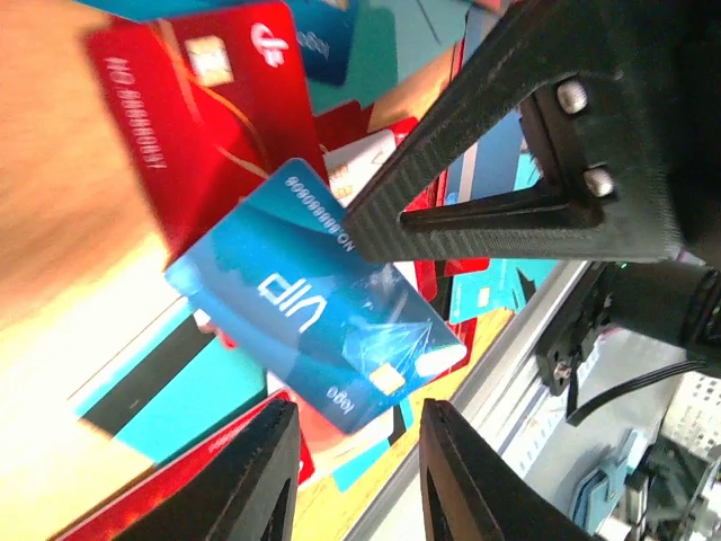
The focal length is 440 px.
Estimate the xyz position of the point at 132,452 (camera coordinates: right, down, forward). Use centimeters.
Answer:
(-6.9, 5.7, 13.5)

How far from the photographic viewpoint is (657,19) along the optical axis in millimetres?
83

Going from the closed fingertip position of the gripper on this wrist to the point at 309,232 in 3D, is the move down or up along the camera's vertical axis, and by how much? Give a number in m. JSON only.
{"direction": "up", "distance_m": 0.044}

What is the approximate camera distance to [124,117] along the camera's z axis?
107mm

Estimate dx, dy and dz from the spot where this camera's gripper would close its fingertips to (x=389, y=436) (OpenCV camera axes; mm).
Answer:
(16, 53, 130)

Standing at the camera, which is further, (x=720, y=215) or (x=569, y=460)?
(x=569, y=460)

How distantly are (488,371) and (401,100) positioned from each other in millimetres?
185

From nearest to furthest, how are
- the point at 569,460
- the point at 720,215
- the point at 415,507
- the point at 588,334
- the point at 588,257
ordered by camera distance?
1. the point at 720,215
2. the point at 588,257
3. the point at 415,507
4. the point at 588,334
5. the point at 569,460

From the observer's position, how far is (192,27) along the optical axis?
0.110 m

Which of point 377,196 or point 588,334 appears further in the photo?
point 588,334

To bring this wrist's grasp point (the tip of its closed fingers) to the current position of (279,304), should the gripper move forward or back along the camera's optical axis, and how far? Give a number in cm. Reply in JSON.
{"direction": "forward", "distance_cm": 3.8}

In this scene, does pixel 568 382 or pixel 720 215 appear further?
pixel 568 382

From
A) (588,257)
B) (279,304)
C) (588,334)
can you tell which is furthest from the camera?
(588,334)

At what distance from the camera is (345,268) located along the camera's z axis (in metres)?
0.132

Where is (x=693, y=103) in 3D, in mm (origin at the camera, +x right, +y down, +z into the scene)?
(67, -33, 87)

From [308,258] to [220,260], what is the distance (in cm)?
2.5

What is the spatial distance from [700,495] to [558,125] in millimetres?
2776

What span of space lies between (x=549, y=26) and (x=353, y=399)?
119mm

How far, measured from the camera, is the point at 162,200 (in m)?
0.119

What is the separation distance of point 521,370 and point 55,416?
277mm

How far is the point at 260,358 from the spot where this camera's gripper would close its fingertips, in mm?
55

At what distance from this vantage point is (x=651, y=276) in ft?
1.046

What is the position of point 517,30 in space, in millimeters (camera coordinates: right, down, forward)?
(34, -49, 91)

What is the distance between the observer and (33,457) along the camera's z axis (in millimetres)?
117

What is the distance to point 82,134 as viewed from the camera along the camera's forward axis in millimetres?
104

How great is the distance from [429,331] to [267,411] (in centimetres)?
7.2

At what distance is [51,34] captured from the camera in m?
0.095
